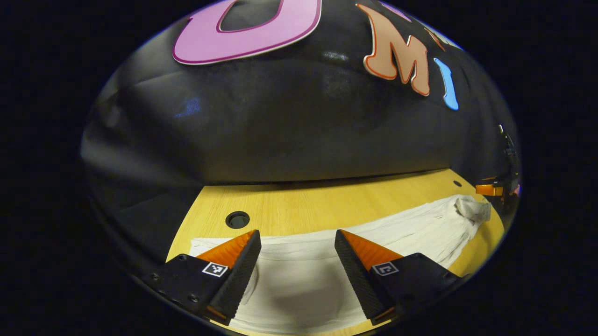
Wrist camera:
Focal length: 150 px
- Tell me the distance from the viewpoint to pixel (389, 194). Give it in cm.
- 35.5 centimeters
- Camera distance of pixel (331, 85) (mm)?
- 231 millimeters
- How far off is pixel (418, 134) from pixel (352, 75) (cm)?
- 29.2 centimeters
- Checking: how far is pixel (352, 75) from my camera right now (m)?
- 0.221 meters
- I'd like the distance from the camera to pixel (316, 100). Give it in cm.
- 24.7 centimeters
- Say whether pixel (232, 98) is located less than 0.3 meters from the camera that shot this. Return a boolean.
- true
